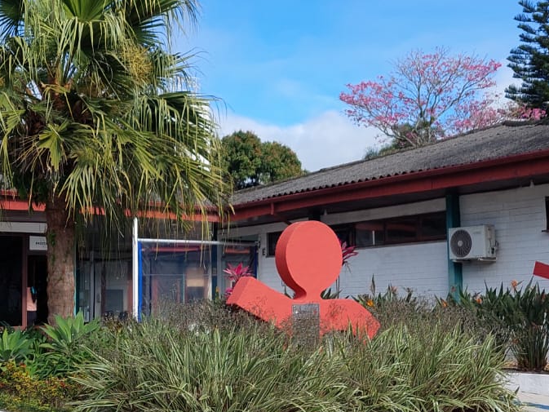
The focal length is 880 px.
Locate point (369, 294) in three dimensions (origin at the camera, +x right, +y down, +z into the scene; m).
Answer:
(1.72, 1.60, 15.67)

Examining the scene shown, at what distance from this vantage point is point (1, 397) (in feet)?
28.0

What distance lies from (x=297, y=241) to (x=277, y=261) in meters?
0.29

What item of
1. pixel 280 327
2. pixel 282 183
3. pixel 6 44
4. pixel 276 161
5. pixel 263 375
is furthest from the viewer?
pixel 276 161

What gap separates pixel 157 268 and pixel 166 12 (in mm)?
5015

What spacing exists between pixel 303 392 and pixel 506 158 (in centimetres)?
744

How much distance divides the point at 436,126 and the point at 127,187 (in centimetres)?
3287

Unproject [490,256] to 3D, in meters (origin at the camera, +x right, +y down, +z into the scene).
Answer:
(3.49, 0.82, 14.01)

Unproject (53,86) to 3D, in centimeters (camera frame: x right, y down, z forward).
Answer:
(-244, -131, 980)

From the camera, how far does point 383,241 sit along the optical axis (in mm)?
16388

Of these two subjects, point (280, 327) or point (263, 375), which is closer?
point (263, 375)

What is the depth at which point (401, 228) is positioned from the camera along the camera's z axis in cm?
1606

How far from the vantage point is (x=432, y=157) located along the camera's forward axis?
705 inches

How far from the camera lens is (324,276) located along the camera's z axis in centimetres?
921

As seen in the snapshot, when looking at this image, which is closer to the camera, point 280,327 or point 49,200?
point 280,327

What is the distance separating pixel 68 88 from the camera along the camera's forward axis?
9.94 meters

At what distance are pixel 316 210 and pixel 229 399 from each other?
1150 cm

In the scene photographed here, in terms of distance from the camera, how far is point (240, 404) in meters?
5.96

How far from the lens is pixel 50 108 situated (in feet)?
32.5

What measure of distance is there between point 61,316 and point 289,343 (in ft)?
13.4

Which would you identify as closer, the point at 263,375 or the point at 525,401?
the point at 263,375

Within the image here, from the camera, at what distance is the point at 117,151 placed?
967 cm

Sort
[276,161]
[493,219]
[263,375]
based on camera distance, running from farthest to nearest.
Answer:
[276,161], [493,219], [263,375]
